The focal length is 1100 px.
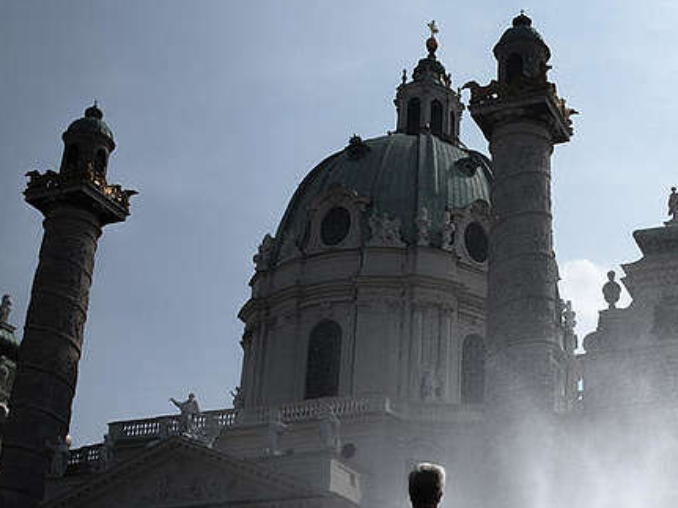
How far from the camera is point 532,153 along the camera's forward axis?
2604 cm

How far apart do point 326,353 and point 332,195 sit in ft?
29.1

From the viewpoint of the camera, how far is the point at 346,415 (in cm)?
4579

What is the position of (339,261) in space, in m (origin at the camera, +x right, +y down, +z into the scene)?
(0.05, 0.41, 56.00)

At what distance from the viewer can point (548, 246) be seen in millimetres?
25291

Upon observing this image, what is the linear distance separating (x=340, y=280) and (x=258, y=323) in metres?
5.37

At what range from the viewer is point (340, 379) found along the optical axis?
5231cm

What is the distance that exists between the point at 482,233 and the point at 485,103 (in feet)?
101

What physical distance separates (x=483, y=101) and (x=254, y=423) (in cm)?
2272

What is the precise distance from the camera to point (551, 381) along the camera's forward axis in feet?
76.0

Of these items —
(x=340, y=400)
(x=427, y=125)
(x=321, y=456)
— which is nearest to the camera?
(x=321, y=456)

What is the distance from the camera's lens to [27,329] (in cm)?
3956

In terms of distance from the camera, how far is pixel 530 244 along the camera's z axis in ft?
82.4

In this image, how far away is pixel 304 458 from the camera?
128ft

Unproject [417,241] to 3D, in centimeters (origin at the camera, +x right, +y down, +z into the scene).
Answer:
(392, -63, 5513)

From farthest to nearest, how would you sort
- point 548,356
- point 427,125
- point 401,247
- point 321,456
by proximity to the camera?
point 427,125 > point 401,247 > point 321,456 > point 548,356

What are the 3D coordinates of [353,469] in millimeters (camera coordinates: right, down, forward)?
(524, 8061, 41319)

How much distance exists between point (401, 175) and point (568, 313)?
1175cm

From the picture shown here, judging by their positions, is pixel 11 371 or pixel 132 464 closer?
pixel 132 464

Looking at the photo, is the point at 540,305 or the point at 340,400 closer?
the point at 540,305

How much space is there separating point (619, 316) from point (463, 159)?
17.5 m

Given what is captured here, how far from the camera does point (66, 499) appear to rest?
134 feet

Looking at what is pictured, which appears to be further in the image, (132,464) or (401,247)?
(401,247)
